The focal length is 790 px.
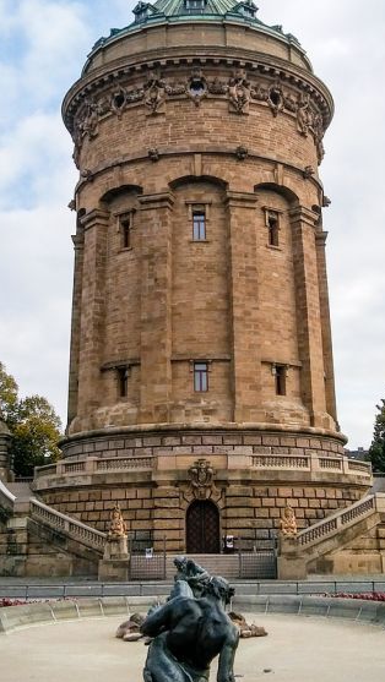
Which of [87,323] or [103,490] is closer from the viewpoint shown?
[103,490]

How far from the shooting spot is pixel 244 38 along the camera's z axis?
4050 cm

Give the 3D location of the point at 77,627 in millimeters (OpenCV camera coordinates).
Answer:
(-2436, 6077, 17330)

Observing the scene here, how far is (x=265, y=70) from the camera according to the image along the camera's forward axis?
1567 inches

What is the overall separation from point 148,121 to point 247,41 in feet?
23.0

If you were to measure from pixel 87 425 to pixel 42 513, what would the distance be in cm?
761

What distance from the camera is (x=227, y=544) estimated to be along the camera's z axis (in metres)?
30.5

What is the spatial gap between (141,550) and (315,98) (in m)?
26.0

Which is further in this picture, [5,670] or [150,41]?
[150,41]

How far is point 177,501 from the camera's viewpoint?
101 ft

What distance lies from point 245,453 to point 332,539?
4.95 meters

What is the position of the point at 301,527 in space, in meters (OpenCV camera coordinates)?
(4.28, 7.31, 31.79)

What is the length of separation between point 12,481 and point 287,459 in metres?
14.4

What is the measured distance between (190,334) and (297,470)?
8304 mm

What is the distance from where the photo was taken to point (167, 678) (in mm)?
6882

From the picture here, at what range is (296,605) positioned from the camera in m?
19.5

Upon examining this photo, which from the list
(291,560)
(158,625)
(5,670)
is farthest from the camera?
(291,560)

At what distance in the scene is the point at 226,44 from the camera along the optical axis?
129 ft

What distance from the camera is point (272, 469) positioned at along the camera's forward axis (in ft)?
105

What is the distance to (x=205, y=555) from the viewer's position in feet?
95.3

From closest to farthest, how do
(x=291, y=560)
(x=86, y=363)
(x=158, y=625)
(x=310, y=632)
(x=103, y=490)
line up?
(x=158, y=625)
(x=310, y=632)
(x=291, y=560)
(x=103, y=490)
(x=86, y=363)

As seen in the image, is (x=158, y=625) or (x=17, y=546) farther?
(x=17, y=546)

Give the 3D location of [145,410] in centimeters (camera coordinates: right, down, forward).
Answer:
(-212, 311, 3587)
